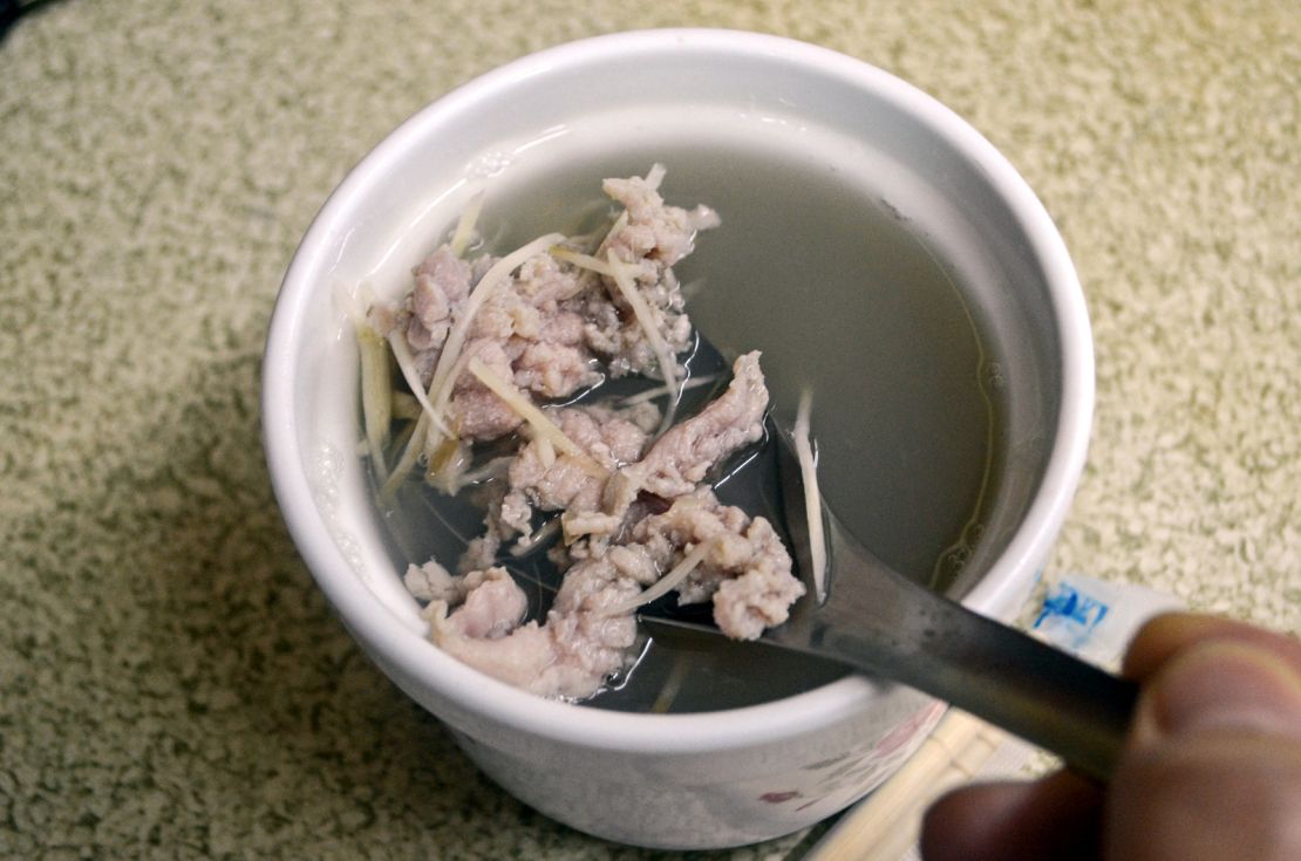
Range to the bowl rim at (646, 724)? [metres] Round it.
0.22 metres
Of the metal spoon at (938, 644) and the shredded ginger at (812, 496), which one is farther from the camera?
the shredded ginger
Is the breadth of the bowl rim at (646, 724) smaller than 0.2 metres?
yes
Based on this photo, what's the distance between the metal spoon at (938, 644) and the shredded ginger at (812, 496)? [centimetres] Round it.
4 centimetres
